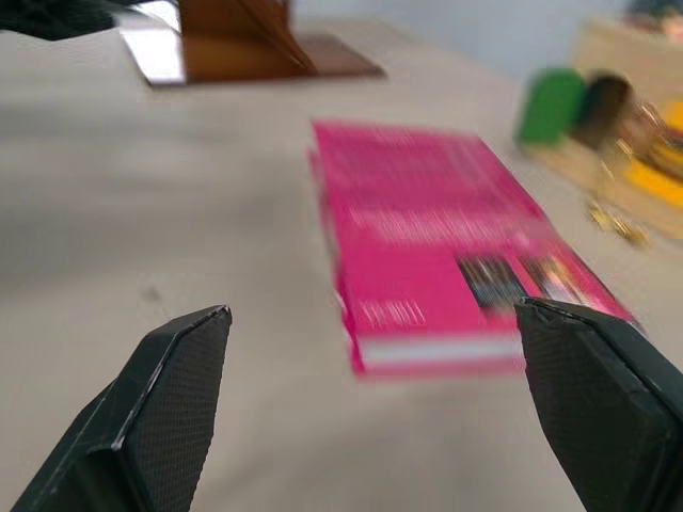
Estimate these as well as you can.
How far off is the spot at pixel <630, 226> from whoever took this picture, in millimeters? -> 312 mm.
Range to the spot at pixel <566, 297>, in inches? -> 8.8 in.
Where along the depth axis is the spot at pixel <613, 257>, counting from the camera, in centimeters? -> 28.4 cm.
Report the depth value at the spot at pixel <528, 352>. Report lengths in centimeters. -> 9.6 cm.
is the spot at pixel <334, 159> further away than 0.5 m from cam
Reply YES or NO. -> NO.
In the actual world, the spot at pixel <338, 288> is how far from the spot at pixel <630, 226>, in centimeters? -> 23.9 cm.
